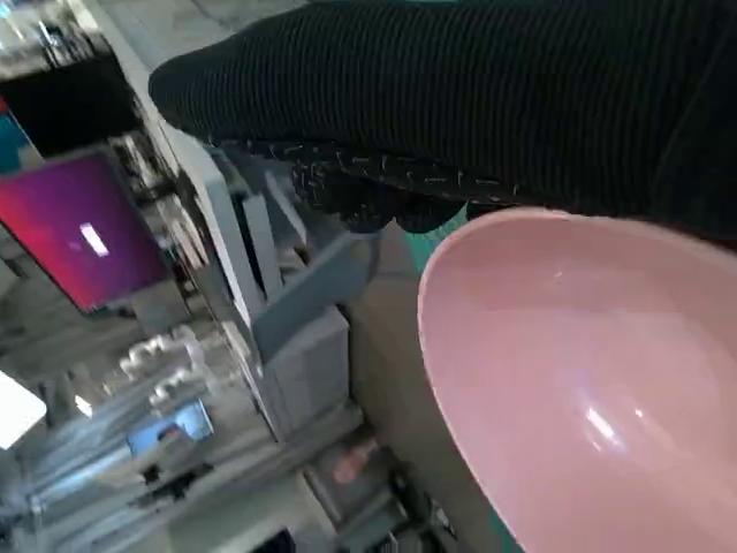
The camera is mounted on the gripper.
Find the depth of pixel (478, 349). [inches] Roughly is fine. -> 7 inches.
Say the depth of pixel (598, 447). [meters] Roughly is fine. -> Depth: 0.18 meters.
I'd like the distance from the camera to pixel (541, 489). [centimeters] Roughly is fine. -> 19 centimeters from the camera.
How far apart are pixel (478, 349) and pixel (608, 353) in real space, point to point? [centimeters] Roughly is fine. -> Just about 5 centimeters.
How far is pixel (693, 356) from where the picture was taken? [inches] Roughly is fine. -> 6 inches from the camera.
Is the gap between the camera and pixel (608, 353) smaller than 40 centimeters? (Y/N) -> Y.
